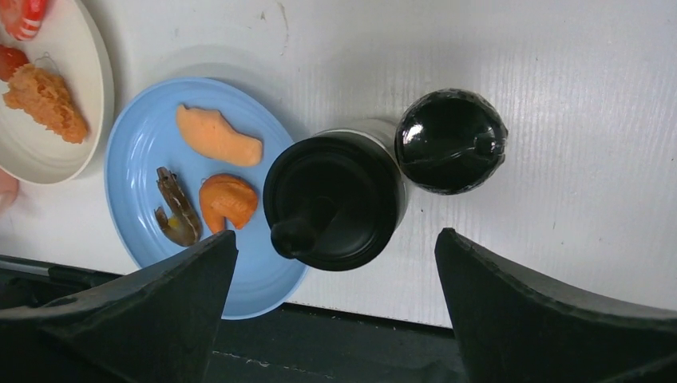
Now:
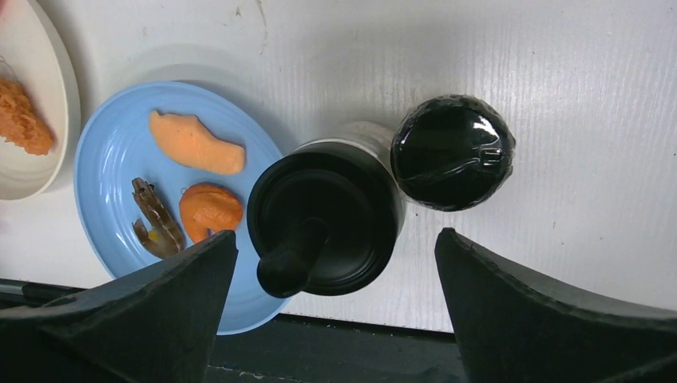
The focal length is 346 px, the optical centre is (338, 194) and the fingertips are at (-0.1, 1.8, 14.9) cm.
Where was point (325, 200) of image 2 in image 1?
[333, 181]
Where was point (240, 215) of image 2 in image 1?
[255, 204]
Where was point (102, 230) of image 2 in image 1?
[127, 216]
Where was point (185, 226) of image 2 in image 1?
[203, 213]
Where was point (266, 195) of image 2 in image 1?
[281, 175]
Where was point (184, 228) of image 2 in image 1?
[202, 216]
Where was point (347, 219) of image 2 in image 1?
[353, 198]
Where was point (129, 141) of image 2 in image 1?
[157, 132]
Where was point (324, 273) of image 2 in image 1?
[329, 249]
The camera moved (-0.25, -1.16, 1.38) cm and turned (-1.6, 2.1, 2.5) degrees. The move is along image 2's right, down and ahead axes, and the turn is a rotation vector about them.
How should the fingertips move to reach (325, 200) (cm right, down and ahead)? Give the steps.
Match in image 1: (333, 181)
Lens distortion: small
Corrected for the turn = (333, 181) rotated by (1.6, -2.1, -2.5) degrees = (320, 172)
Disparity in y = 172 - 200 = -28 px
Pixels from centre = 172 - 194 = -22 px
Depth = (focal length * move down - pixels from centre * move ahead) / disparity = (346 * (-1.16) - (-22) * 1.38) / (-28) = (-401.36 - (-30.36)) / (-28) = -371 / (-28) = 13.2 cm
Right of the camera = (x - centre x) * depth / focal length = (325 - 338) * 13.2 / 346 = -0.5 cm
Down from the camera = (y - centre y) * depth / focal length = (200 - 194) * 13.2 / 346 = 0.2 cm
Offset = (right, down, depth) - fingertips = (-0.5, 0.2, 13.2) - (-0.1, 1.8, 14.9) = (-0.4, -1.6, -1.7) cm
Between the fingers? no
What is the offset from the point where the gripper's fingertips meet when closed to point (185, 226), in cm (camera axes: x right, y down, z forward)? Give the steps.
Match in image 1: (203, 213)
Lens distortion: small
Corrected for the turn = (203, 213) rotated by (1.6, -2.1, -2.5) degrees = (189, 210)
Disparity in y = 210 - 226 = -16 px
Pixels from centre = 210 - 194 = 16 px
Depth = (focal length * move down - pixels from centre * move ahead) / disparity = (346 * (-1.16) - 16 * 1.38) / (-16) = (-401.36 - 22.08) / (-16) = -423.44 / (-16) = 26.5 cm
Right of the camera = (x - centre x) * depth / focal length = (185 - 338) * 26.5 / 346 = -11.7 cm
Down from the camera = (y - centre y) * depth / focal length = (226 - 194) * 26.5 / 346 = 2.5 cm
Offset = (right, down, depth) - fingertips = (-11.7, 2.5, 26.5) - (-0.1, 1.8, 14.9) = (-11.6, 0.7, 11.6) cm
Between the fingers? no
